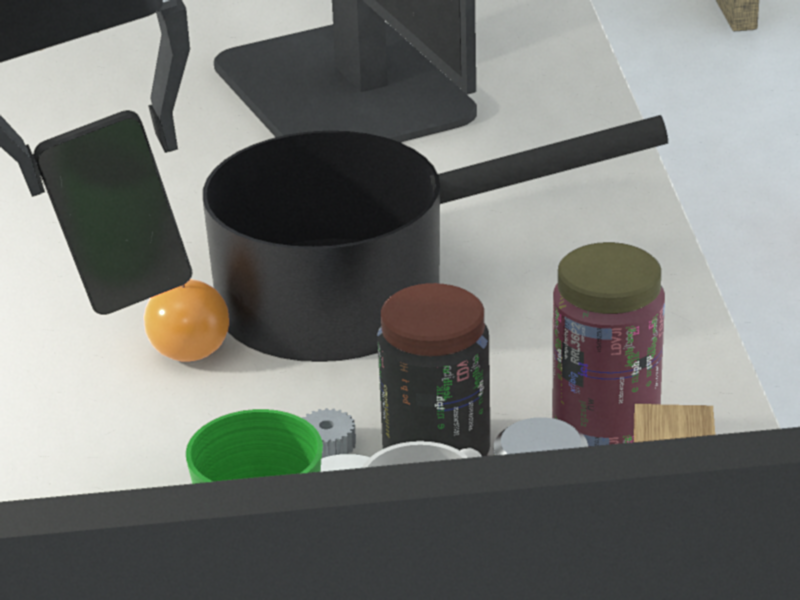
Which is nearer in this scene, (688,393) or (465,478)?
(465,478)

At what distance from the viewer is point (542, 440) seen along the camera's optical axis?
1.223 metres

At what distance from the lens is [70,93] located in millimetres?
1897

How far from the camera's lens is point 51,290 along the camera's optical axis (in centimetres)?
162.6

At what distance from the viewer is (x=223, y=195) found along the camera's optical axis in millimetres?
1594

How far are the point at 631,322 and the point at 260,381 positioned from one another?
30.8 centimetres

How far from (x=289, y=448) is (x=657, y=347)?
238 mm

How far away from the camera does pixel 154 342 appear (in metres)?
1.520

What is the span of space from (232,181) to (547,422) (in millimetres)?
447

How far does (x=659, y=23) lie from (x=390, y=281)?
2393 millimetres

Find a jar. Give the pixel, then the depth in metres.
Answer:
[606,339], 1.331 metres

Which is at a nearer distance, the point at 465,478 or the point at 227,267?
the point at 465,478

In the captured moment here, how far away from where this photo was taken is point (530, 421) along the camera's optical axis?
4.063 ft

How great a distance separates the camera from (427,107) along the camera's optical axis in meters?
1.832

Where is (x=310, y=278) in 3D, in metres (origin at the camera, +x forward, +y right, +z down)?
(1.494, -0.062, -0.015)

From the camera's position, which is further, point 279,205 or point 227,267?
point 279,205

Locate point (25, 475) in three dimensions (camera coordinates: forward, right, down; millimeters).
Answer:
(1433, -247, 116)

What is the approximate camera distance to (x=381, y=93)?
1.856 m
